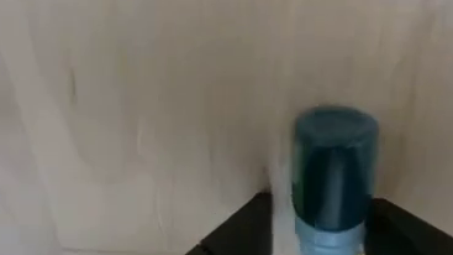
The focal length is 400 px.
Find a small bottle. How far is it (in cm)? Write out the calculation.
Location: (337, 131)
Edge pixels: (293, 193), (369, 199)
Apparent size = √((369 − 293)² + (199 − 193)²) = 76 px
Physical size ≈ 1.8 cm
Distance from the camera = focal length × physical size / apparent size = 400 × 1.8 / 76 = 9.5 cm
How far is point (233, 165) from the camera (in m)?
0.106
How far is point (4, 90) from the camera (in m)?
0.094
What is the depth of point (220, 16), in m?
0.086
